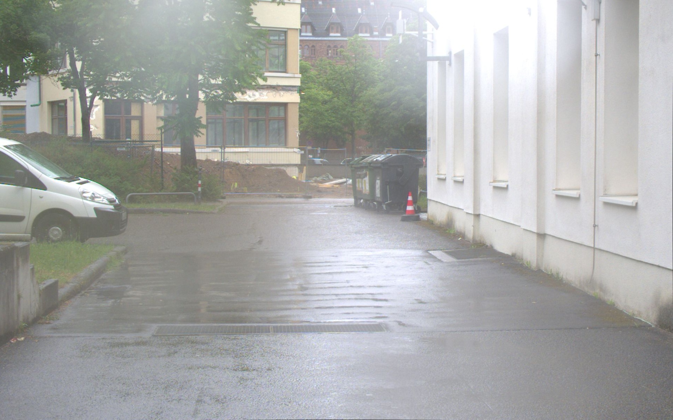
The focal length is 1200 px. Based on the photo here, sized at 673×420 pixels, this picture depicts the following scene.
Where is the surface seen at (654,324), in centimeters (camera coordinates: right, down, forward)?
(293, 108, 1098)

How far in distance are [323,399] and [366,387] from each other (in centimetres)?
41

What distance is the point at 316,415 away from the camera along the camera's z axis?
284 inches

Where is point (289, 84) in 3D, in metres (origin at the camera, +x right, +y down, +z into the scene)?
(-2.54, -6.84, 68.25)

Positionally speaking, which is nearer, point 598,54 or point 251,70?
point 598,54

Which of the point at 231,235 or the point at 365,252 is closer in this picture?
the point at 365,252

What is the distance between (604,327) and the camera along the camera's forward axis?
1083cm

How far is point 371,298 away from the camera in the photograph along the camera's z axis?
44.0 feet

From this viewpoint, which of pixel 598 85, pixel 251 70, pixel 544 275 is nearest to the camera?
pixel 598 85

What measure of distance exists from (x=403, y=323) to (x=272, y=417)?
14.7 ft

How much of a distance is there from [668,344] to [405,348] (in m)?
2.17

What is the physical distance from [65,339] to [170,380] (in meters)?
2.31

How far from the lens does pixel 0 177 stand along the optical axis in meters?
19.1

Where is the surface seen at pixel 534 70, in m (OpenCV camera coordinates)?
(2.60, -1.75, 15.60)

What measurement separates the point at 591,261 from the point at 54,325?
18.9 ft

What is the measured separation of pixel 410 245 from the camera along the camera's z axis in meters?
19.5

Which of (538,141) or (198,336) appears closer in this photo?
(198,336)

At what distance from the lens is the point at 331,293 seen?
45.1ft

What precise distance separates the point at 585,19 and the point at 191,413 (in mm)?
8676

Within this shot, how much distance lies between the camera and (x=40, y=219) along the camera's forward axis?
62.4ft

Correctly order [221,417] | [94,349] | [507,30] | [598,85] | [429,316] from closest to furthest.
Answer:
[221,417]
[94,349]
[429,316]
[598,85]
[507,30]

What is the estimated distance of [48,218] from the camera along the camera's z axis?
1925 centimetres

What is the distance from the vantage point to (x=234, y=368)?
885cm
